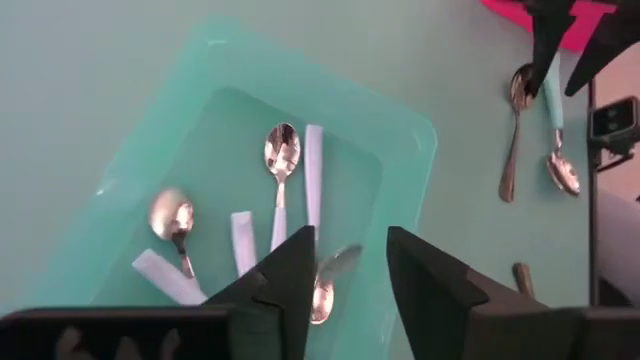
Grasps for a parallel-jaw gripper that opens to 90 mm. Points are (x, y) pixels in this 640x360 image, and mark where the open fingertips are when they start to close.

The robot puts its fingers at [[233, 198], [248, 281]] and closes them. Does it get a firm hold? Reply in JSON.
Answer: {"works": true}

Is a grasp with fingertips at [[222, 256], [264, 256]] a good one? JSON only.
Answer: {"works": true}

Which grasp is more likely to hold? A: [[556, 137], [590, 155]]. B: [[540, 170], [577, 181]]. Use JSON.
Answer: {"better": "B", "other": "misses"}

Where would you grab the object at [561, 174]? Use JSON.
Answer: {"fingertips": [[533, 167], [583, 181]]}

